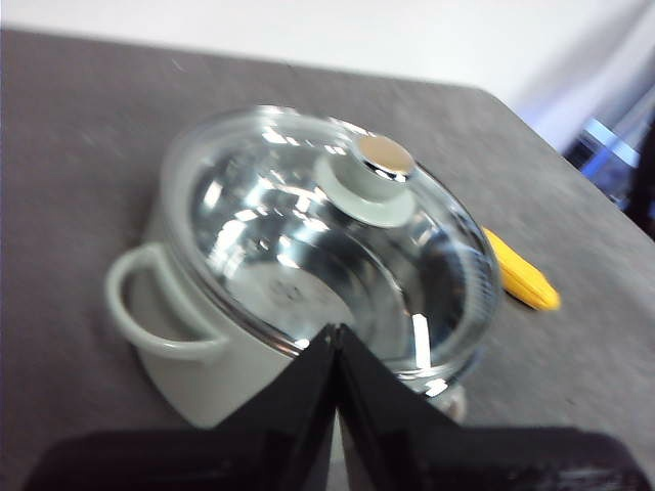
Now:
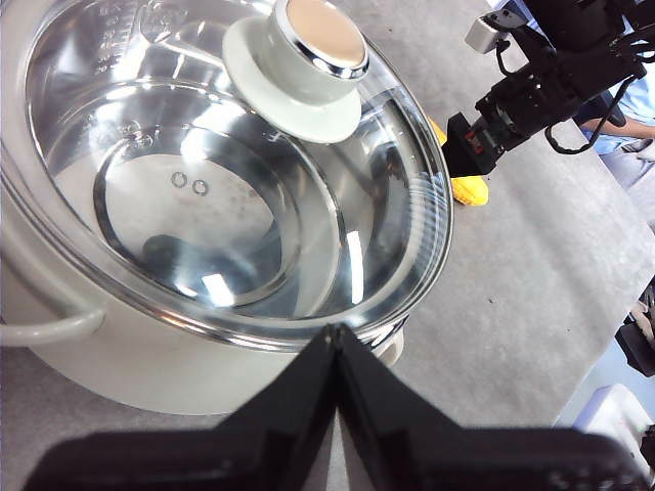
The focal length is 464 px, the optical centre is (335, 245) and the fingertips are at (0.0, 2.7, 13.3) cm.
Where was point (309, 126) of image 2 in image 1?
[375, 216]
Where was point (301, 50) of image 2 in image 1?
[368, 165]
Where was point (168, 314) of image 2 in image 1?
[280, 340]
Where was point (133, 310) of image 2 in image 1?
[252, 337]
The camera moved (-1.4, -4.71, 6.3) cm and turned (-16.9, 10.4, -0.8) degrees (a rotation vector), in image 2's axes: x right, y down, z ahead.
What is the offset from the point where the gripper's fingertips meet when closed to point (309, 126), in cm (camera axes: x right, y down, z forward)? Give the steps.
In image 1: (375, 216)
Lens distortion: small
Corrected for the turn = (375, 216) rotated by (16.9, -10.4, 0.8) degrees = (291, 71)
Parallax in y = 71 - 126 = -55 px
Pixels from centre = 71 - 245 = -174 px
Depth = (focal length · move down - pixels from centre · move ahead) / parallax = (464 · (-4.71) - (-174) · 6.3) / (-55) = (-2185.44 - (-1096.2)) / (-55) = -1089.24 / (-55) = 19.8 cm
Right of the camera = (x - centre x) · depth / focal length = (309 - 335) · 19.8 / 464 = -1.1 cm
Down from the camera = (y - centre y) · depth / focal length = (126 - 245) · 19.8 / 464 = -5.1 cm
From the fingertips = (right, down, depth) - fingertips = (-1.1, -5.1, 19.8) - (0.0, 2.7, 13.3) = (-1.1, -7.8, 6.5) cm
Is that point where the fingertips would close? no
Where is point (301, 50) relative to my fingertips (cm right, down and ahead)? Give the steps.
In image 1: (368, 165)
Lens distortion: small
Corrected for the turn = (368, 165) rotated by (16.9, -10.4, 0.8) degrees = (284, 11)
Parallax in y = 11 - 50 = -39 px
Pixels from centre = 11 - 245 = -234 px
Depth = (focal length · move down - pixels from centre · move ahead) / parallax = (464 · (-4.71) - (-234) · 6.3) / (-39) = (-2185.44 - (-1474.2)) / (-39) = -711.24 / (-39) = 18.2 cm
Right of the camera = (x - centre x) · depth / focal length = (301 - 335) · 18.2 / 464 = -1.3 cm
Down from the camera = (y - centre y) · depth / focal length = (50 - 245) · 18.2 / 464 = -7.6 cm
From the fingertips = (right, down, depth) - fingertips = (-1.3, -7.6, 18.2) - (0.0, 2.7, 13.3) = (-1.3, -10.3, 4.9) cm
Is that point where the fingertips would close? no
